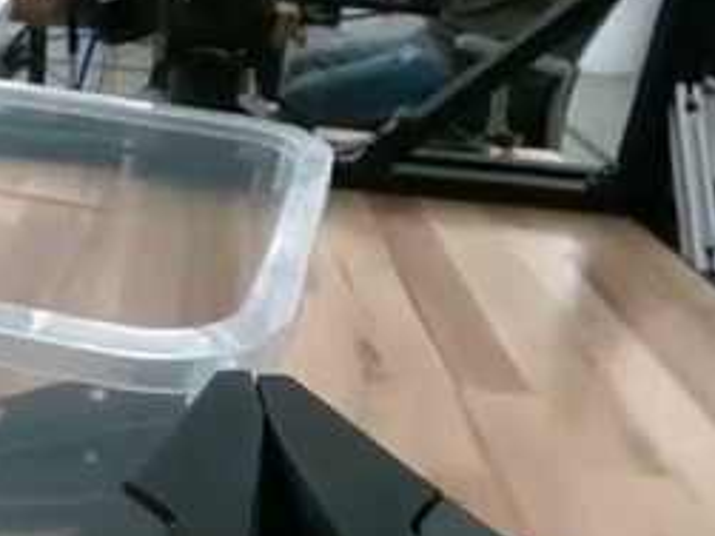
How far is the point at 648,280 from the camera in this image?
0.674 m

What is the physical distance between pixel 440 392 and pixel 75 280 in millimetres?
203

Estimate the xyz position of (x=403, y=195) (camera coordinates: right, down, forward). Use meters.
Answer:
(0.034, -0.061, 0.792)

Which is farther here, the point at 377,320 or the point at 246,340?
the point at 377,320

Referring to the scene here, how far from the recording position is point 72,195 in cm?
35.5

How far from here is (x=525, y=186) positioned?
2.688ft

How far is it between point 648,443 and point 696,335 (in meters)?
0.152

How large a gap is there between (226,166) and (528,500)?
19.1 centimetres

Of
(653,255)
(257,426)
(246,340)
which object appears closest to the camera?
(257,426)

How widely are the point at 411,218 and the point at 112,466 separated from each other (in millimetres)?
536

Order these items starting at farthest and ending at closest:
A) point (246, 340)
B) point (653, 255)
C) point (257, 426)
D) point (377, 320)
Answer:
point (653, 255) > point (377, 320) > point (246, 340) > point (257, 426)

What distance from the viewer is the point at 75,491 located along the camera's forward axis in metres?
0.204

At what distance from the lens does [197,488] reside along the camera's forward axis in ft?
0.244

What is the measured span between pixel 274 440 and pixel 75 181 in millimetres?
289

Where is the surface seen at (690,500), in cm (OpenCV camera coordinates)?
(13.9, 10.0, 42.8)

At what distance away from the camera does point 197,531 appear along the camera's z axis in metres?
0.068

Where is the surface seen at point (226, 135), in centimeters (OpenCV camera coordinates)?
(-5.0, -5.0, 34.4)

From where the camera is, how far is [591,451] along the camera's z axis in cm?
45.1

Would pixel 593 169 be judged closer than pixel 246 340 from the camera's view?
No

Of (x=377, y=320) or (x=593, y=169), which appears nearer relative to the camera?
(x=377, y=320)

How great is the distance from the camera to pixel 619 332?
1.926ft

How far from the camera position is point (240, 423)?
0.294 ft

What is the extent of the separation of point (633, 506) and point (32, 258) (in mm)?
273
